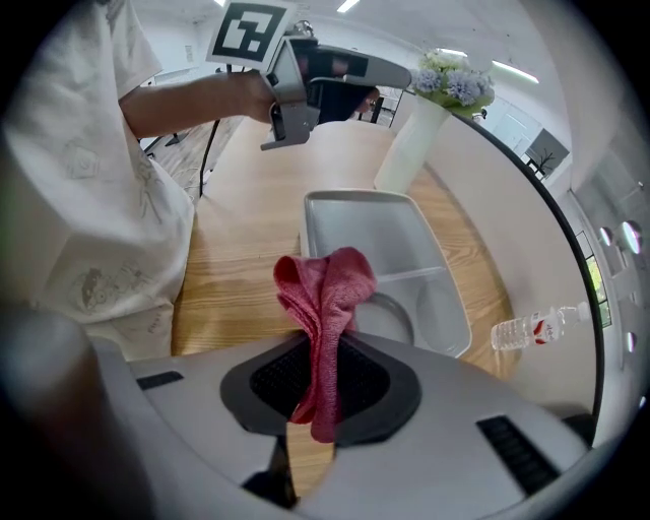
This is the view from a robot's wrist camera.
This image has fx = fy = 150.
- the red cloth near [325, 295] z-depth: 4.1 inches
- depth reading for pixel [248, 191]: 12.5 inches
- pixel [216, 149] z distance from camera: 70.4 inches
- farther of pixel [311, 335] and pixel [235, 309]: pixel [235, 309]
- pixel [213, 205] depth from viewpoint: 11.3 inches
- pixel [385, 174]/pixel [307, 224] closer to camera: pixel [307, 224]
